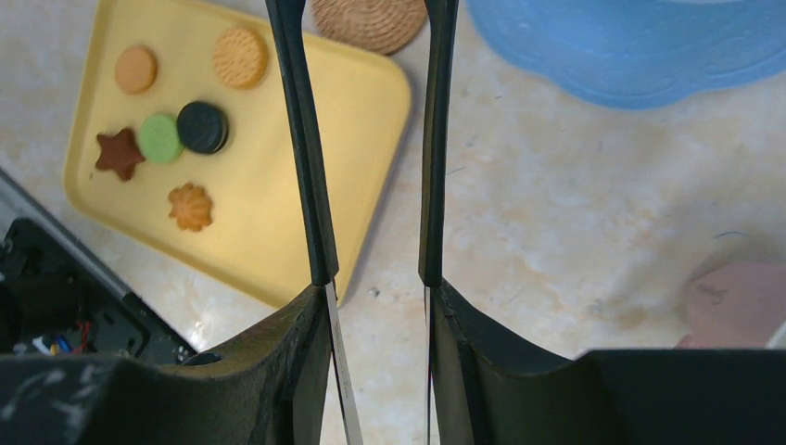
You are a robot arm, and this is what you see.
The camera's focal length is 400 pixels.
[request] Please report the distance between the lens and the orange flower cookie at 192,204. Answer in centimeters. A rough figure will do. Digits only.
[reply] 35
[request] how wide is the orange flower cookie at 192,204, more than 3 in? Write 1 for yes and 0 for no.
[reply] 0
